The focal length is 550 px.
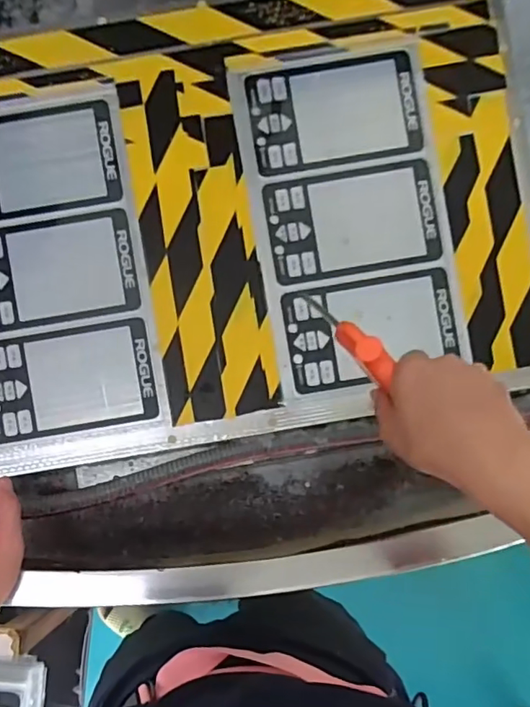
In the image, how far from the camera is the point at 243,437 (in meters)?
0.620

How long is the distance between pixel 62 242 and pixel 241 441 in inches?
11.78

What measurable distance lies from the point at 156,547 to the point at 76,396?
0.273m

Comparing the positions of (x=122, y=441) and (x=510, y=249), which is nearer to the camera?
(x=122, y=441)

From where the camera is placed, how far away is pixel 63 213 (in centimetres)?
65.2

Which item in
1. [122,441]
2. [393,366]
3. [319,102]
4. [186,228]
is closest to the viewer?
[393,366]

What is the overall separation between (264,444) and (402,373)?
24.1 cm

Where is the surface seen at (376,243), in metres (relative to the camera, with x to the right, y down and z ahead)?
(0.116, -0.105, 0.691)

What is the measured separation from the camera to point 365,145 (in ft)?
2.380

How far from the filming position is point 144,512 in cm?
75.1

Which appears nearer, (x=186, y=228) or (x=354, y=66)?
(x=186, y=228)

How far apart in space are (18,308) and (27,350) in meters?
0.049

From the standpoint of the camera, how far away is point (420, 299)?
2.254 feet

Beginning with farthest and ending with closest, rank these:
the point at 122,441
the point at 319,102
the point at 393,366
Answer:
the point at 319,102 → the point at 122,441 → the point at 393,366

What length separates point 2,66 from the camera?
682 millimetres

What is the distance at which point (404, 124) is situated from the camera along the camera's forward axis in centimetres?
73.7

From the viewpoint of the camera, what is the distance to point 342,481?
2.641 feet

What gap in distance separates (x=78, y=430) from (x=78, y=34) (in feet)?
1.446

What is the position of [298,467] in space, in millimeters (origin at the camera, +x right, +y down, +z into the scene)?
(45, 173, 801)

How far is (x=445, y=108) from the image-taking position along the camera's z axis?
746 millimetres

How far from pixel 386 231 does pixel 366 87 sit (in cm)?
16.6

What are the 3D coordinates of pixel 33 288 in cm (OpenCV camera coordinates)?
(-26.2, -6.6, 62.5)
